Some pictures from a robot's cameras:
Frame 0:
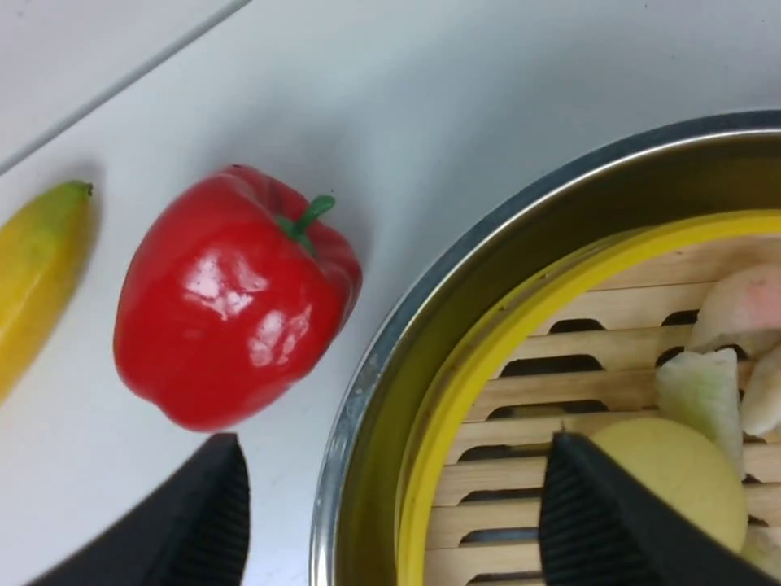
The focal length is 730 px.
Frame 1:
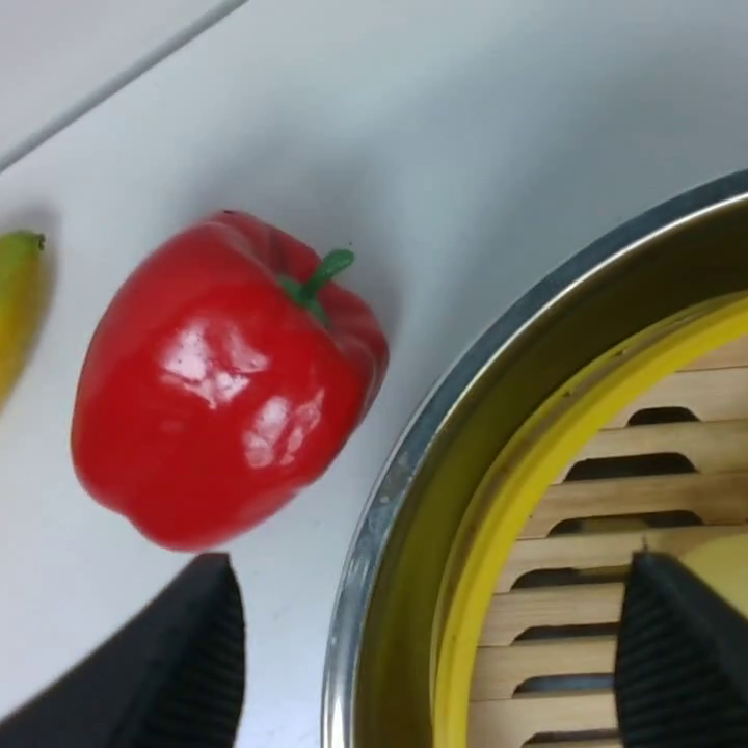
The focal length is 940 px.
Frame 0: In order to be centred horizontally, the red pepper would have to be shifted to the right.
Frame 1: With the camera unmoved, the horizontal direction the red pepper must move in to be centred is right.
